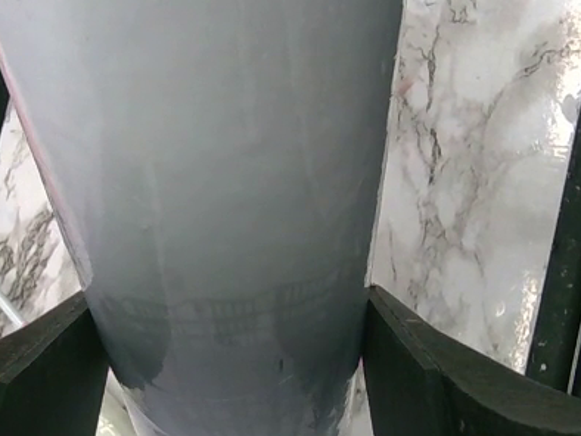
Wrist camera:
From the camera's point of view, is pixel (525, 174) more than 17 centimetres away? Yes.
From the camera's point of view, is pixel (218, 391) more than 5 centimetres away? Yes.
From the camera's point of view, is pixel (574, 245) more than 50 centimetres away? No.
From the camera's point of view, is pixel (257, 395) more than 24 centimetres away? No.
